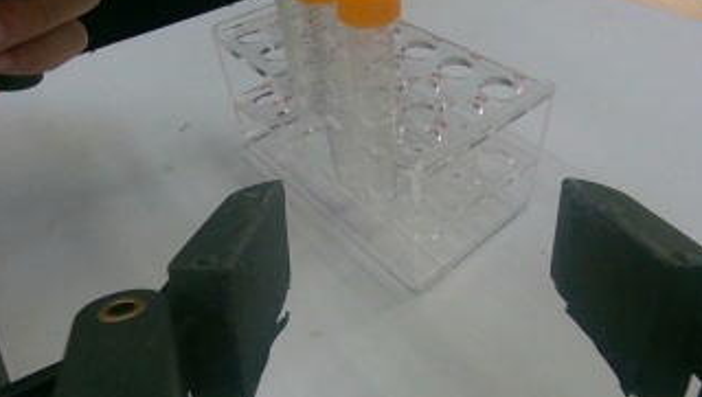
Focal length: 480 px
1. How far away from the viewer does the pale grey tabletop at pixel [692, 97] sit? Reply in plain English.
From the viewpoint of this photo, the pale grey tabletop at pixel [692, 97] is 29.5cm away.
2. Camera distance of the spot at pixel [31, 246]? Reply in plain English.
The spot at pixel [31, 246] is at a depth of 25.7cm.
3. nearer the camera? the spot at pixel [466, 55] or the spot at pixel [227, 36]
Reply in plain English.
In the comparison between the spot at pixel [466, 55] and the spot at pixel [227, 36], the closer to the camera is the spot at pixel [466, 55].
4. From this vantage point, how far off is the spot at pixel [202, 395]? Reply in plain English.
The spot at pixel [202, 395] lies at roughly 7.6cm from the camera.
5. Judging from the image, how far is the pale grey tabletop at pixel [692, 97] from the spot at pixel [692, 143]? Reply in plain English.
distance from the pale grey tabletop at pixel [692, 97] to the spot at pixel [692, 143] is roughly 5.1cm
6. dist the spot at pixel [325, 159] to the spot at pixel [227, 36]? Reply in plain English.
The vector from the spot at pixel [325, 159] to the spot at pixel [227, 36] has a length of 8.0cm.
7. Where along the depth axis is the spot at pixel [692, 143], counting from the camera? Reply in plain English.
From where the picture was taken, the spot at pixel [692, 143] is about 26.4cm away.
8. From this vantage point, how far off is the spot at pixel [325, 159]? Reply in plain English.
From where the picture was taken, the spot at pixel [325, 159] is about 24.5cm away.
